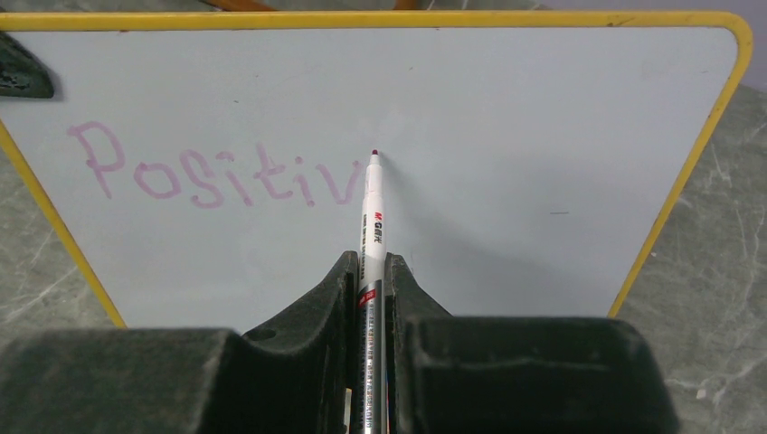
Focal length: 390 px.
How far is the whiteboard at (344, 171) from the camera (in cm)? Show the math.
Physical size ~ 34.5 cm
Endpoints: (21, 173), (691, 169)
Apparent size = sqrt((691 - 21)**2 + (173 - 169)**2) = 670 px
Depth = focal length * physical size / apparent size = 390 * 34.5 / 670 = 20.1 cm
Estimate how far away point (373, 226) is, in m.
0.15
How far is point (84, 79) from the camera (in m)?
0.16
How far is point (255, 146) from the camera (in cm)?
18.8
